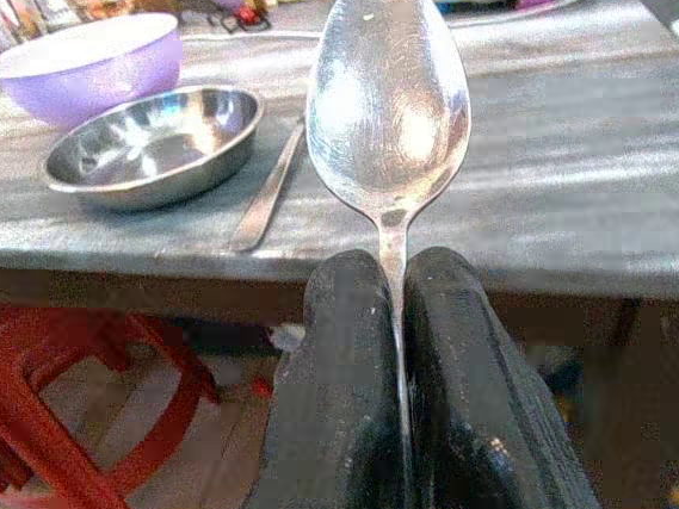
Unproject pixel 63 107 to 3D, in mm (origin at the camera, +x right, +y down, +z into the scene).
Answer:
(-200, -107, 354)

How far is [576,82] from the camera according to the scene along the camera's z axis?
324mm

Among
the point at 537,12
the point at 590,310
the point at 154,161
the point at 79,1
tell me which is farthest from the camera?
the point at 79,1

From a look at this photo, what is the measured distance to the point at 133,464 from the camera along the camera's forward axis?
0.82 m

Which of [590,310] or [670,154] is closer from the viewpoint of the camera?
[590,310]

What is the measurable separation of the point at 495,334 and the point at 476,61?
0.37m

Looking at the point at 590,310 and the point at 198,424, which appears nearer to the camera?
the point at 590,310

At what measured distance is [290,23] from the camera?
22.66 inches

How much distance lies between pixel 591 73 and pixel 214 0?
533 mm

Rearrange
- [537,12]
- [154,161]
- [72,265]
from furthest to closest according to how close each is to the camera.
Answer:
[537,12]
[154,161]
[72,265]

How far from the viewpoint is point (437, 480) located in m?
0.06

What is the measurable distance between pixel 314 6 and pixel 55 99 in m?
0.39

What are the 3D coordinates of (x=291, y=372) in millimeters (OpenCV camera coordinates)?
(-7, 16, 67)

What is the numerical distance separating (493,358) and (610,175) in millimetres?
216

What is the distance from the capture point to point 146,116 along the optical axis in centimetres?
35.4

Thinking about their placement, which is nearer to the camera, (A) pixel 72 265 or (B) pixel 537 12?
(A) pixel 72 265

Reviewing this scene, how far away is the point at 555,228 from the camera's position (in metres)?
0.22

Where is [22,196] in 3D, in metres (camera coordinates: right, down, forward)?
(-0.225, -0.042, 0.348)

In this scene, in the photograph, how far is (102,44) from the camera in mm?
428

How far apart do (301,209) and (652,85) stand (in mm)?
241

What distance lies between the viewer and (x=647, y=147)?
25.0 cm

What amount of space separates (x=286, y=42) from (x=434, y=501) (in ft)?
1.74

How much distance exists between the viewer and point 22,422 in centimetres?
68.2
